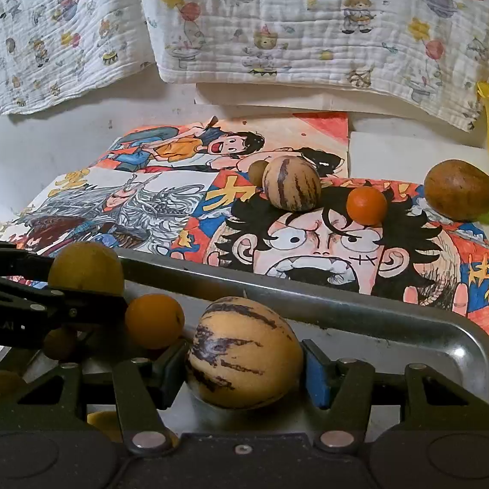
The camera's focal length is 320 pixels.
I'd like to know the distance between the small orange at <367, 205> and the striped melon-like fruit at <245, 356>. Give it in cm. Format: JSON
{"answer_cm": 17.5}
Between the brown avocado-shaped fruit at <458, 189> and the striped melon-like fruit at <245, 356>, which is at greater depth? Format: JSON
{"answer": "brown avocado-shaped fruit"}
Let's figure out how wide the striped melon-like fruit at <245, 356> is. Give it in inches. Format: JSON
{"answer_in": 1.7}
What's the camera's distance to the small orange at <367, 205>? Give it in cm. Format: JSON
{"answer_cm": 23.6}
